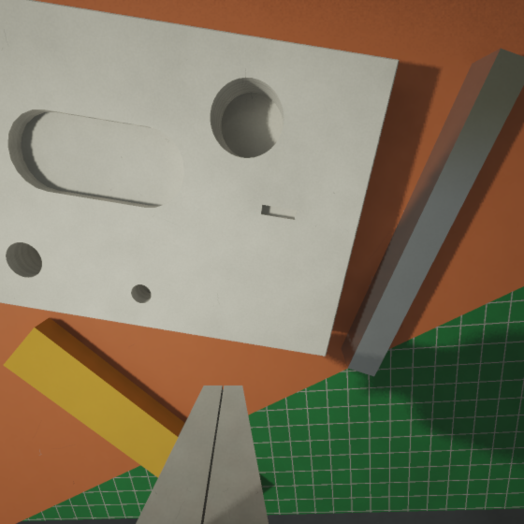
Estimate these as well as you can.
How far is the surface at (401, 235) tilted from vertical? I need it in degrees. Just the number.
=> 0
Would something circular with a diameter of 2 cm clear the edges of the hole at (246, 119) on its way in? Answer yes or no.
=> yes
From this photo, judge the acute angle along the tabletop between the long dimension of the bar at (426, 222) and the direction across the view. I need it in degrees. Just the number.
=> 72
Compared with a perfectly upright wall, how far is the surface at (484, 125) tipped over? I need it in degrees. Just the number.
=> 90
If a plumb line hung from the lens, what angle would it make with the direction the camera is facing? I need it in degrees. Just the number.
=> 17
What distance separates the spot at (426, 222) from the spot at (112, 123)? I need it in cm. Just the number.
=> 14
